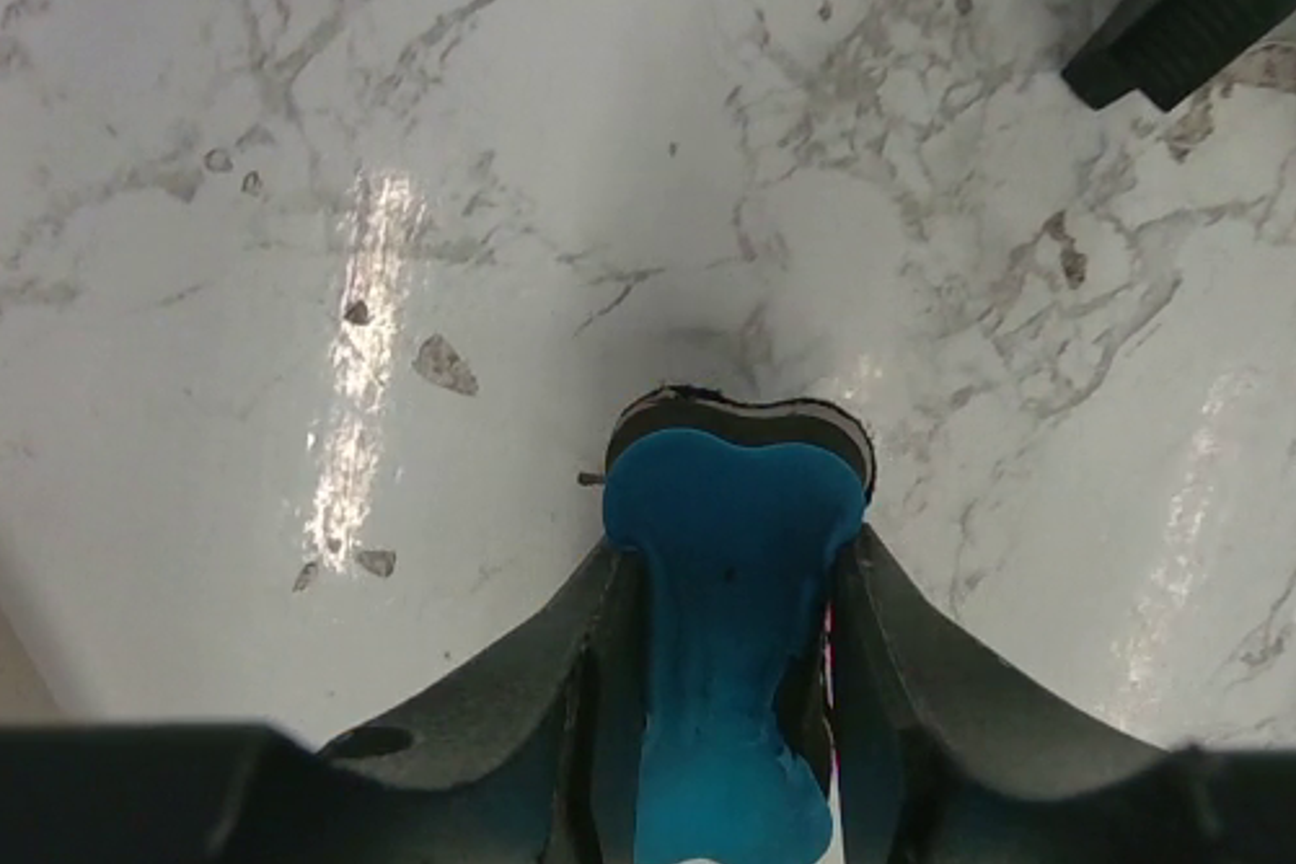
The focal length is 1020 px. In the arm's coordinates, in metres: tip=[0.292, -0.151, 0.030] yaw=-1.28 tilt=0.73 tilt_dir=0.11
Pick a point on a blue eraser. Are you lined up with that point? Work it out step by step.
Blue eraser: at (725, 702)
Spot straight below the gripper: (740, 549)
Error right in the picture ≈ -0.005 m
Error up in the picture ≈ -0.016 m
Picture right, in the arm's axes = (cos(yaw), sin(yaw)) = (cos(-1.28), sin(-1.28)) = (0.287, -0.958)
Picture up, in the arm's axes = (-sin(yaw), cos(yaw)) = (0.958, 0.287)
Move = error right × picture right + error up × picture up = -0.005 × (0.287, -0.958) + (-0.016) × (0.958, 0.287) = (-0.017, 0.000) m
New position = tip + move = (0.292, -0.151) + (-0.017, 0.000) = (0.275, -0.151) m
Length of the move = √((-0.017)² + 0.000²) = 0.017 m
Lined up (within 0.02 m)? 0.017 < 0.02, so yes
